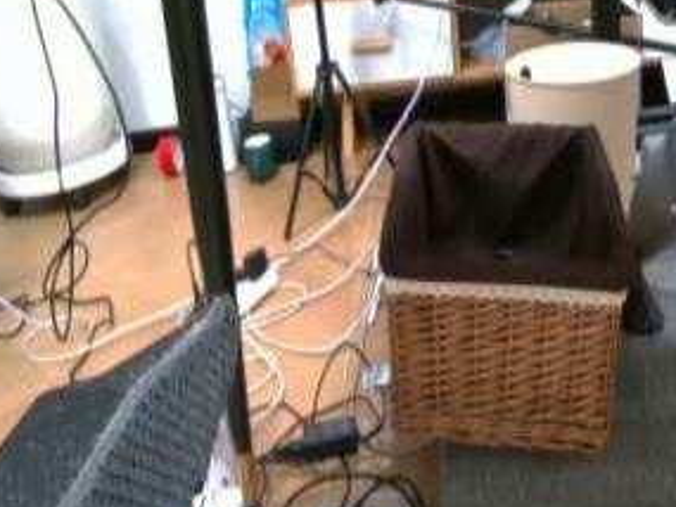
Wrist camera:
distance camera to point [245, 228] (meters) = 2.16
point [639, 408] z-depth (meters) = 1.04
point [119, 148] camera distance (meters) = 2.56
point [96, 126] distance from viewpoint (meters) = 2.50
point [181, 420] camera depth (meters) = 0.11
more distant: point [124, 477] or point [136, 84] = point [136, 84]
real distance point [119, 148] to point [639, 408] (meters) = 1.91
